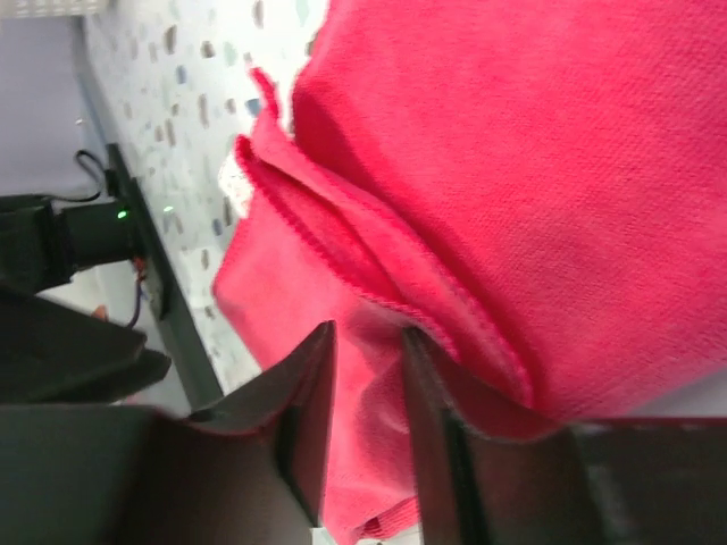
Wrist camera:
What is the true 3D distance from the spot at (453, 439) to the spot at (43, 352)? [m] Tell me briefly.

Just about 0.188 metres.

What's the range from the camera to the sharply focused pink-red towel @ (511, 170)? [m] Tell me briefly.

I'd estimate 0.104 metres.

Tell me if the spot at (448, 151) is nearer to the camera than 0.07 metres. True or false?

false

